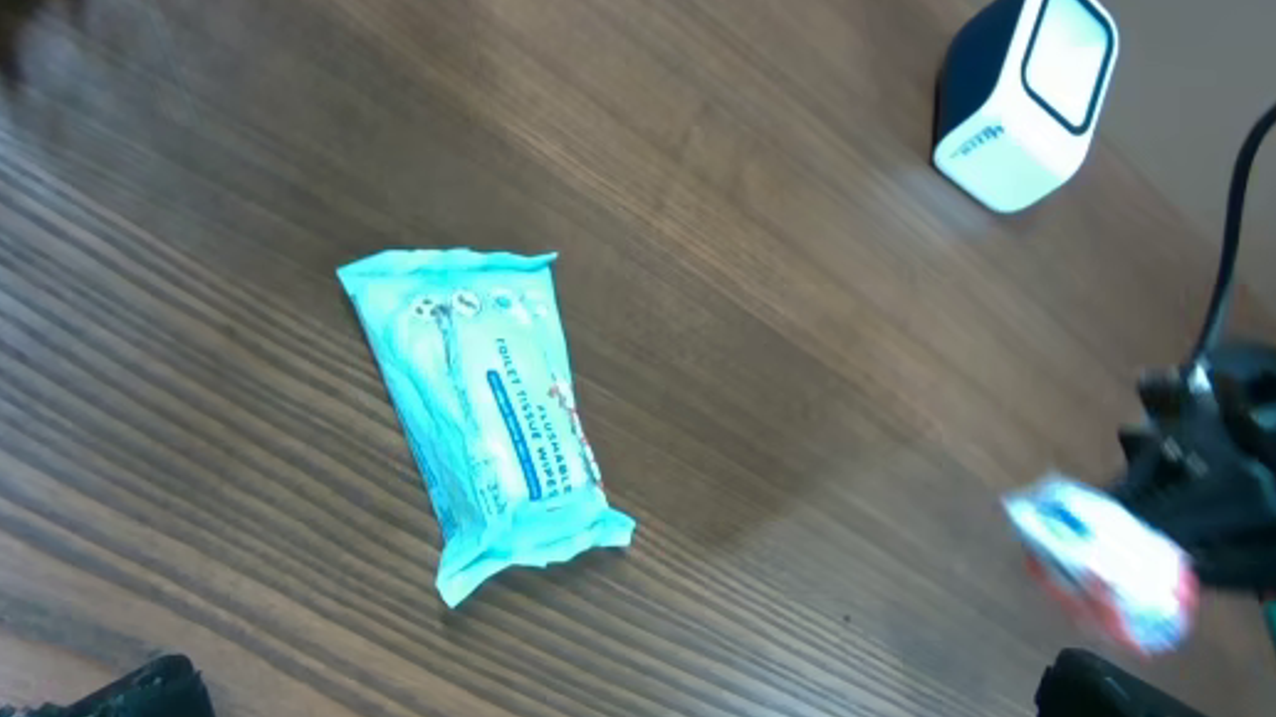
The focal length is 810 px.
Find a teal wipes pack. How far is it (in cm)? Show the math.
Position in the image: (458, 310)
Opposite edges: (441, 250), (541, 566)
Apparent span = √((541 - 441)² + (566 - 250)²) = 331 px
True span ≈ 12.0 cm
Distance from the camera = focal length · true span / apparent span = 810 · 12.0 / 331 = 29.4 cm
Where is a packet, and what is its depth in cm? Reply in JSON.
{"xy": [1111, 564], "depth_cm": 26.2}
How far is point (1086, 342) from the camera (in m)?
0.574
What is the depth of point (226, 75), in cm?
29.1
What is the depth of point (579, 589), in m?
0.314
